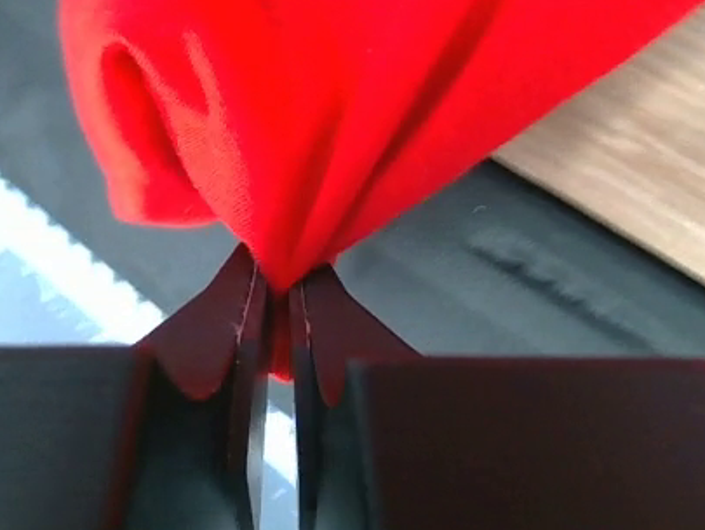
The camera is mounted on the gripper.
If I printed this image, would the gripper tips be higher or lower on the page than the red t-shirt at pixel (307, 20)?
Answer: lower
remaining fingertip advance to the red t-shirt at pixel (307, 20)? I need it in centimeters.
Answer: 2.9 cm
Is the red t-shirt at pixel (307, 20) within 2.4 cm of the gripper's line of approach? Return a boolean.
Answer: false
